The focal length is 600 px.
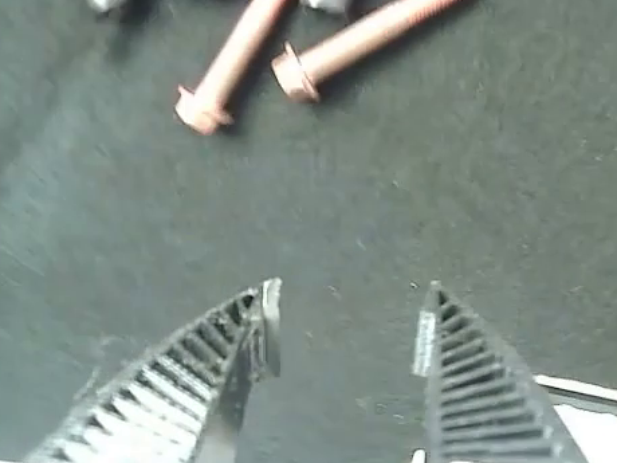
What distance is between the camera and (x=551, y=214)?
0.743 ft

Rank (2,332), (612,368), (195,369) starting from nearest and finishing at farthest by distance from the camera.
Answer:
(195,369) < (612,368) < (2,332)

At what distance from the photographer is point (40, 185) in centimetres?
29.4

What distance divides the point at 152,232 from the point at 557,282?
174mm

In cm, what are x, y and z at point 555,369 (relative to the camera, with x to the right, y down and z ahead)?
(9.6, 5.4, 23.6)

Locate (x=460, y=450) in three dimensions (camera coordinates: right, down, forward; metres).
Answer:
(0.022, 0.032, 0.090)

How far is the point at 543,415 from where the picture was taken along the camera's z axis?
0.091m

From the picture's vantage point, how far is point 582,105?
0.218 meters

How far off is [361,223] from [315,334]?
0.053 metres

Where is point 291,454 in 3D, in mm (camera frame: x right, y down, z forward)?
(-7, 100, 275)

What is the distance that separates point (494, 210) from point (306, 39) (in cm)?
10.2

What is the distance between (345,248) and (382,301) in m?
0.027

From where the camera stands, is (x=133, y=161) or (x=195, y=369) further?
(x=133, y=161)

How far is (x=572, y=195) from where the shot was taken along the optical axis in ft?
0.734

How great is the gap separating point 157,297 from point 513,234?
159 mm

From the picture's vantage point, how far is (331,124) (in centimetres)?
24.5

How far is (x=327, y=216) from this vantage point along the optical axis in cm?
25.1

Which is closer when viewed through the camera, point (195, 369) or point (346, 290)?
point (195, 369)

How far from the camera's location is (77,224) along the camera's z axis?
0.291 meters

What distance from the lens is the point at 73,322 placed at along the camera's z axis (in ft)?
0.981

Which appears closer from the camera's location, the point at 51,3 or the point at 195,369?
the point at 195,369

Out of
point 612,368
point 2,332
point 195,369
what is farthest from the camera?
point 2,332

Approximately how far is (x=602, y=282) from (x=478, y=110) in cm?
7.9
